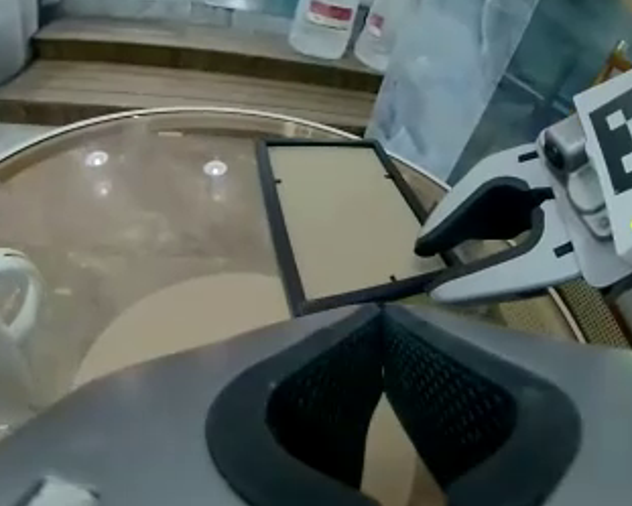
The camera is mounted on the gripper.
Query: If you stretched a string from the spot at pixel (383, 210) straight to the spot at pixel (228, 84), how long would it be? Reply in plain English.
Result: I get 1078 mm.
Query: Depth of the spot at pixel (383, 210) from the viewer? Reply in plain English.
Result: About 288 mm from the camera.
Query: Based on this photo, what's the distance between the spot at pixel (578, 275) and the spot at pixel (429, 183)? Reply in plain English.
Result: Somewhere around 246 mm.
